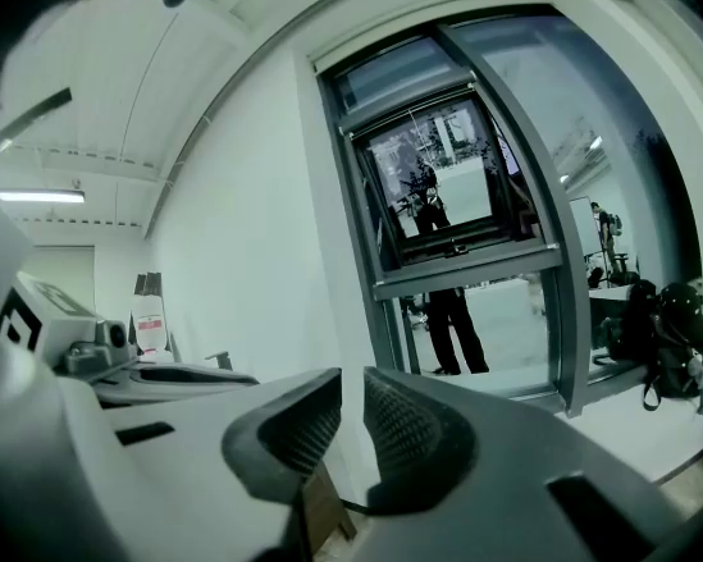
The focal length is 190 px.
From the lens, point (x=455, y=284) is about 67.6 cm away.
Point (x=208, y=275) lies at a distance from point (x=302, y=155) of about 90.1 cm.
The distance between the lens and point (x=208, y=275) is 101.0 cm.
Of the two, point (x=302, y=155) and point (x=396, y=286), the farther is point (x=396, y=286).
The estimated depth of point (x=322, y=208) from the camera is 65.2 cm.
